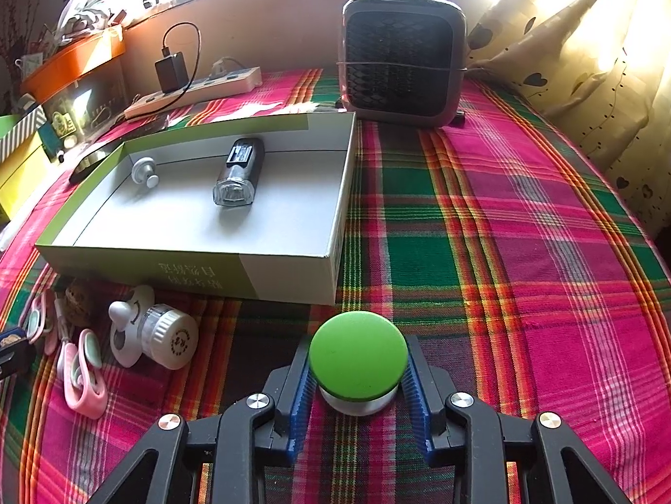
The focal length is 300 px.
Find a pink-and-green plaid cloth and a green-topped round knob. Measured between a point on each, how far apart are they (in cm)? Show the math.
Pink-and-green plaid cloth: pixel (485, 237), depth ~ 17.2 cm
Green-topped round knob: pixel (359, 354), depth ~ 9.7 cm
Gap across the image ~ 9.2 cm
Depth gap = 17.2 - 9.7 = 7.5 cm
Straight-line distance = sqrt(gap across the image**2 + depth gap**2) = sqrt(9.2**2 + 7.5**2) = 11.9 cm
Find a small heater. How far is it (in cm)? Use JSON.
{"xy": [402, 51], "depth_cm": 20.5}
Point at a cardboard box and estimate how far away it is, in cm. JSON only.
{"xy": [121, 231], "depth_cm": 18.1}
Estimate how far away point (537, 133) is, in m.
0.289
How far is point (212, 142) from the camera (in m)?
0.224
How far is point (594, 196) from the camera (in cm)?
21.0
